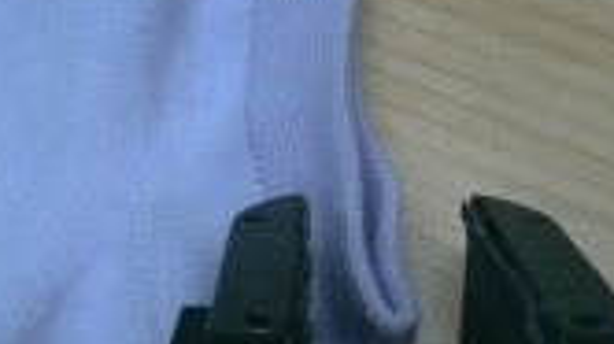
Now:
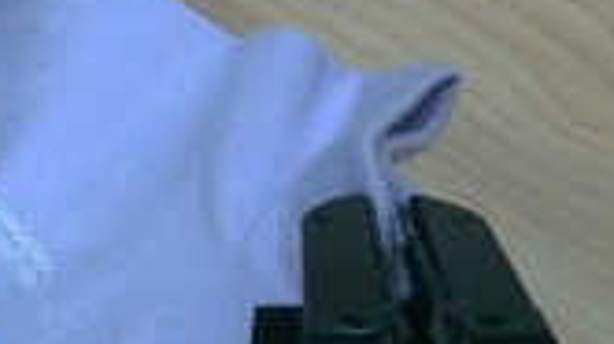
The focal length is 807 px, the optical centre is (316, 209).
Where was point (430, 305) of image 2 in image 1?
on the gripper
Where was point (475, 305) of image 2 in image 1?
on the gripper
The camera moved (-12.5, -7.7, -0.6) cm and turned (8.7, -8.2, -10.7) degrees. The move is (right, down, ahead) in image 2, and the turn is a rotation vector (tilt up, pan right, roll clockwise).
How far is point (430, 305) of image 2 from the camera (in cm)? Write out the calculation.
In image 1: it moves with the camera, so can't triangulate
Estimated depth ≈ 8.7 cm
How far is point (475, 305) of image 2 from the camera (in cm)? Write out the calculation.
In image 1: it moves with the camera, so can't triangulate
Estimated depth ≈ 8.0 cm
